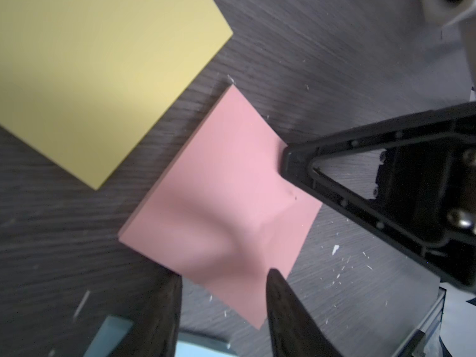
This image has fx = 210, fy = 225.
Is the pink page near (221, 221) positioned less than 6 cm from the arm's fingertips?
Yes
